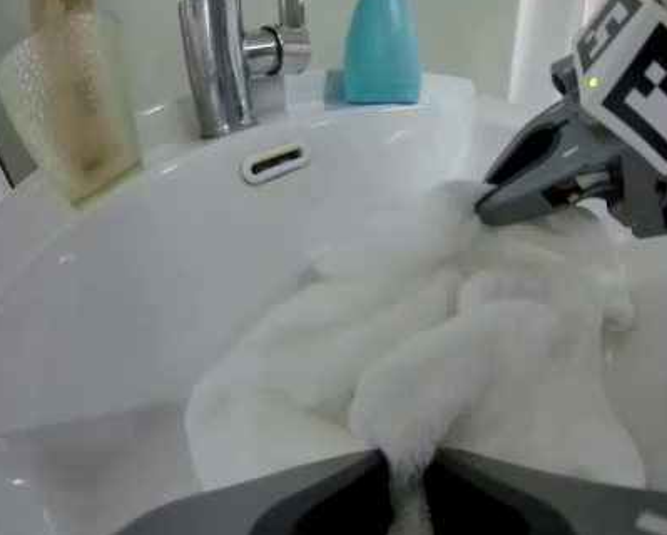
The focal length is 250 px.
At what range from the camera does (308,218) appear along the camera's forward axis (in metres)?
0.20

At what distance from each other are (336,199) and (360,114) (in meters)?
0.10

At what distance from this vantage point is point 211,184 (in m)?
0.18

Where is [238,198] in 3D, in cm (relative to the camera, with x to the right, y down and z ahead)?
(-6.8, -5.0, 18.3)

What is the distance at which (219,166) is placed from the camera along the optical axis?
0.18m

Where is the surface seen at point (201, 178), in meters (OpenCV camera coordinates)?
(-0.094, -0.065, 0.178)

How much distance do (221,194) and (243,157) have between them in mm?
34

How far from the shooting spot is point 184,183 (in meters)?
0.17

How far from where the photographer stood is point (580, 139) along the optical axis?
0.334 ft

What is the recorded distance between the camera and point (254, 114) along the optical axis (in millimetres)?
225

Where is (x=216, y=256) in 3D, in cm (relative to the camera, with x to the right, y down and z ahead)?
(-7.8, -0.9, 17.0)

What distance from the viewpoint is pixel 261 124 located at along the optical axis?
0.699 ft

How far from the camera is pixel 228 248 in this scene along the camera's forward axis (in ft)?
0.57

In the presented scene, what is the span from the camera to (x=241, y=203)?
0.601ft

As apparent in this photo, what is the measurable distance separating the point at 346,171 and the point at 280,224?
7.7 cm
